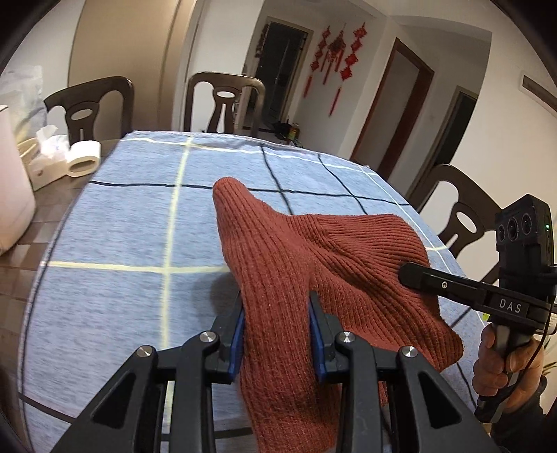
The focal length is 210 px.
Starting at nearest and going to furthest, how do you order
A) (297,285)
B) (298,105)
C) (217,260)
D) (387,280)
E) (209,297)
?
(297,285) → (387,280) → (209,297) → (217,260) → (298,105)

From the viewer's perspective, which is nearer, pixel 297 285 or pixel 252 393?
pixel 252 393

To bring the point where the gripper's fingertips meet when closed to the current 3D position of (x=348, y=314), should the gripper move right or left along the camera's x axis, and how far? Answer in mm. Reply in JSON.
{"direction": "right", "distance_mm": 48}

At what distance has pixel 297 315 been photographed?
97 mm

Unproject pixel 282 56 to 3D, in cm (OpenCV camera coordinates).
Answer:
(11.0, -311.2, 266.7)

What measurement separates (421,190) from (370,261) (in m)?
0.61

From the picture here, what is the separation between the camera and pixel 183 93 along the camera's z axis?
2.729 feet

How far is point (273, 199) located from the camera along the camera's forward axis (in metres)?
0.33

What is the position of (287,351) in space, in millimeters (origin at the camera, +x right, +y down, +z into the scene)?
(5, 51, 89)

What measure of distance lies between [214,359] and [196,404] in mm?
25

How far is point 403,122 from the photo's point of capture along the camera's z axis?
87.20 inches

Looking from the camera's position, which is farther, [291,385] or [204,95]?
[204,95]

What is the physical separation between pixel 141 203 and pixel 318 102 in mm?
2975

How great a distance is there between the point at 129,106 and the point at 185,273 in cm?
65.6

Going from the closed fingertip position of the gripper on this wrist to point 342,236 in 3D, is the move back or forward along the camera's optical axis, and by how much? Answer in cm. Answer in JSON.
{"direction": "forward", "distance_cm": 4.8}

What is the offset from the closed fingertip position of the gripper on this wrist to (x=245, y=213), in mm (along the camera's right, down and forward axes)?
(-20, -52, 11)

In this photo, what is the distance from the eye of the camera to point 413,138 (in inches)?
87.13

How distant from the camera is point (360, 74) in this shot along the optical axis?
1706 mm

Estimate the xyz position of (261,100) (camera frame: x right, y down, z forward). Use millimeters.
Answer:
(-75, -717, 942)

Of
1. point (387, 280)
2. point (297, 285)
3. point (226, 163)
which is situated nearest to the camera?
point (297, 285)

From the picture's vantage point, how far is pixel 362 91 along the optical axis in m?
1.74

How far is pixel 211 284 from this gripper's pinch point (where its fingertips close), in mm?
93

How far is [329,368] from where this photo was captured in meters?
0.07

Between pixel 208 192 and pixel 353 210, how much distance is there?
259 mm

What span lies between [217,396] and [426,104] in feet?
10.70

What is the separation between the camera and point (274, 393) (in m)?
0.08

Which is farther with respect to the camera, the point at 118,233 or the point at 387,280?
the point at 118,233
